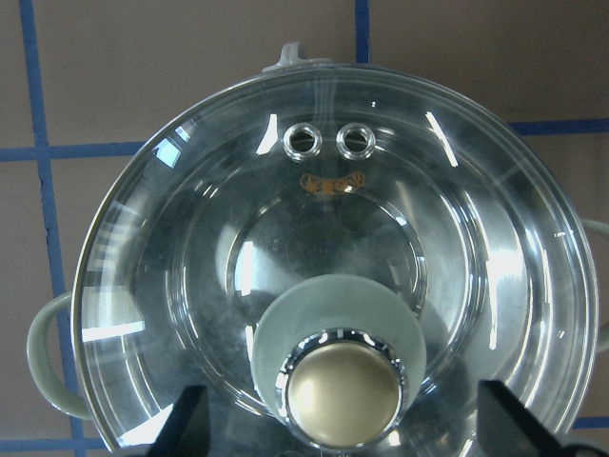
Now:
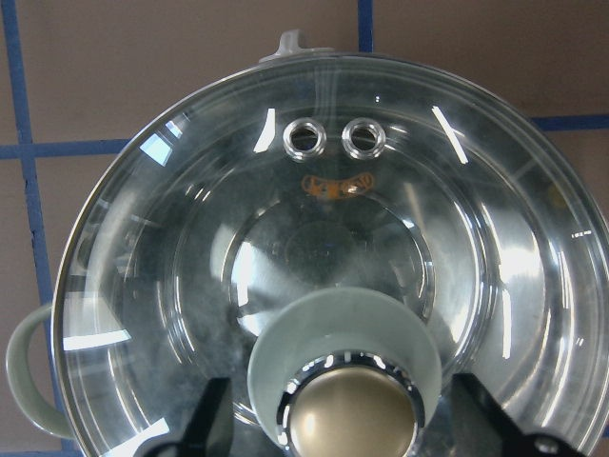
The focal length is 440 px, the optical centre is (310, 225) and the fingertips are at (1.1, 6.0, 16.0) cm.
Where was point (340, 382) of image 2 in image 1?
[333, 355]
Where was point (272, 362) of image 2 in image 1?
[273, 342]
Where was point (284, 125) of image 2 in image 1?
[284, 129]
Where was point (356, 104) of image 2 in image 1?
[351, 110]
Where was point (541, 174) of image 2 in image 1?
[524, 179]
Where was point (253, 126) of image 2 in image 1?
[257, 129]
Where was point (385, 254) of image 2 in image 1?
[381, 251]
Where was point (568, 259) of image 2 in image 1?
[548, 257]
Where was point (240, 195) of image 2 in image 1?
[244, 193]
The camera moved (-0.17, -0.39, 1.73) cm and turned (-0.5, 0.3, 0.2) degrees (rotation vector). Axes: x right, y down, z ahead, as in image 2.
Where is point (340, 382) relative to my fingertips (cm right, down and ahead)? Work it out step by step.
Same point in image 1: (333, 355)
Lens distortion: small
With the camera's turn undone = (333, 355) rotated by (0.5, -0.3, -0.2) degrees = (331, 351)
Parallax in y = 351 − 382 = -31 px
Pixels from centre = 351 − 225 = 126 px
Depth = (focal length × move down − pixels from centre × move ahead) ÷ parallax = (440 × (-0.39) − 126 × 1.73) ÷ (-31) = (-171.6 − 217.98) ÷ (-31) = -389.58 ÷ (-31) = 12.6 cm
Right of the camera = (x − centre x) × depth ÷ focal length = (340 − 310) × 12.6 ÷ 440 = 0.9 cm
Down from the camera = (y − centre y) × depth ÷ focal length = (382 − 225) × 12.6 ÷ 440 = 4.5 cm
From the fingertips = (right, down, depth) − fingertips = (0.9, 4.5, 12.6) − (1.1, 6.0, 16.0) = (-0.2, -1.5, -3.4) cm
Is that point where the fingertips would close? no
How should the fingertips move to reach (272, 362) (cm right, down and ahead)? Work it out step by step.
Same point in image 1: (273, 342)
Lens distortion: small
With the camera's turn undone = (273, 342) rotated by (0.5, -0.3, -0.2) degrees = (271, 338)
Parallax in y = 338 − 362 = -24 px
Pixels from centre = 338 − 225 = 113 px
Depth = (focal length × move down − pixels from centre × move ahead) ÷ parallax = (440 × (-0.39) − 113 × 1.73) ÷ (-24) = (-171.6 − 195.49) ÷ (-24) = -367.09 ÷ (-24) = 15.3 cm
Right of the camera = (x − centre x) × depth ÷ focal length = (272 − 310) × 15.3 ÷ 440 = -1.3 cm
Down from the camera = (y − centre y) × depth ÷ focal length = (362 − 225) × 15.3 ÷ 440 = 4.8 cm
From the fingertips = (right, down, depth) − fingertips = (-1.3, 4.8, 15.3) − (1.1, 6.0, 16.0) = (-2.4, -1.2, -0.7) cm
Is that point where the fingertips would close? maybe
